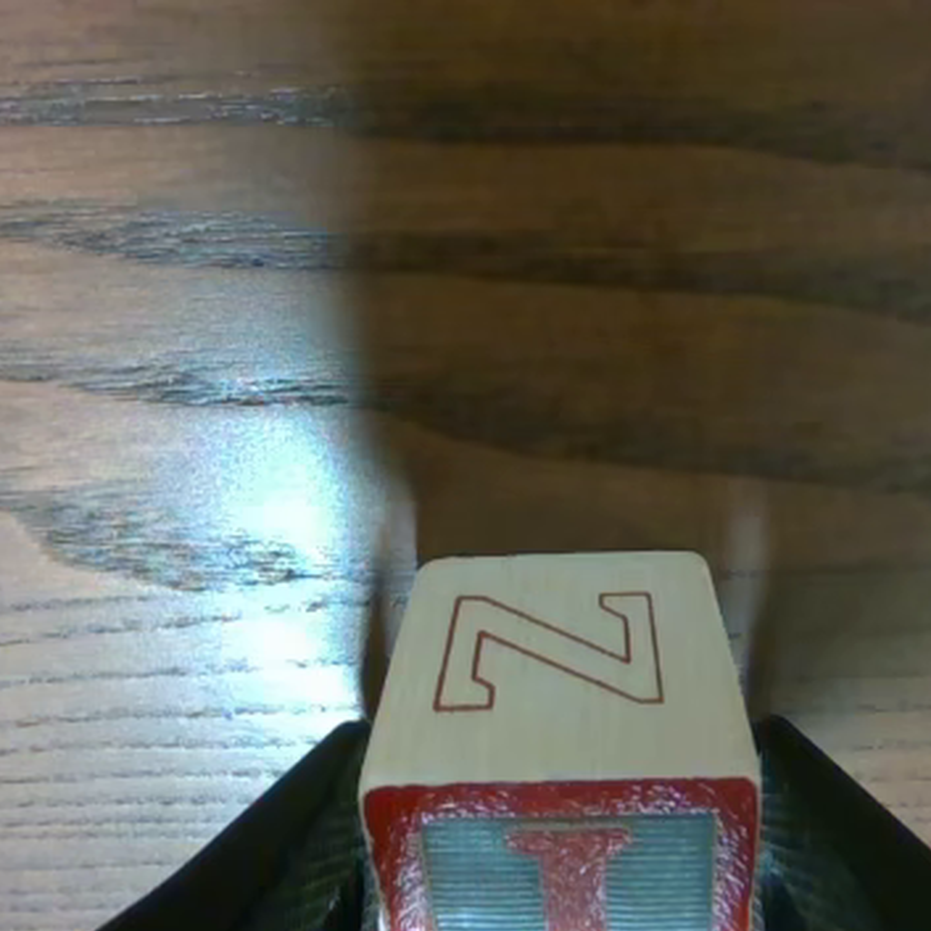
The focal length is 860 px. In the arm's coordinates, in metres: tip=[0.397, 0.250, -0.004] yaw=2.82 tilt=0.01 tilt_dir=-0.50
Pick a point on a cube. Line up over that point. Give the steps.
Cube: at (563, 763)
Spot straight below the gripper: (550, 745)
Offset right in the image ≈ 0.001 m
Offset up in the image ≈ 0.022 m (as if seen from straight overhead; perspective puts the point's pixel below the landing spot)
Image right, in the arm's axes = (cos(yaw), sin(yaw)) = (cos(2.82), sin(2.82)) = (-0.949, 0.316)
Image up, in the arm's axes = (-sin(yaw), cos(yaw)) = (-0.316, -0.949)
Move = offset right × image right + offset up × image up = 0.001 × (-0.949, 0.316) + 0.022 × (-0.316, -0.949) = (-0.008, -0.021) m
New position = tip + move = (0.397, 0.250) + (-0.008, -0.021) = (0.389, 0.229) m
Length of the move = √((-0.008)² + (-0.021)²) = 0.022 m
Lined up to begin with (within 0.02 m)? 0.022 ≥ 0.02, so no
